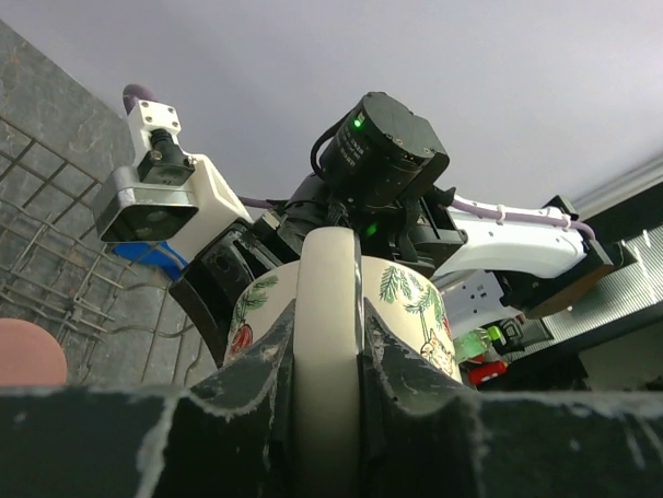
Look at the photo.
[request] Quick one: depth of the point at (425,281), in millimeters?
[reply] 168
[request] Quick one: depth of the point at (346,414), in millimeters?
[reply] 90
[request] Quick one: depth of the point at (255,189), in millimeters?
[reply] 807
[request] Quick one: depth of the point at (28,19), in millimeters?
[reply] 569
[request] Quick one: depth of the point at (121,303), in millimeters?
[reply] 473
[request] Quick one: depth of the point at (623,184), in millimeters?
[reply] 820
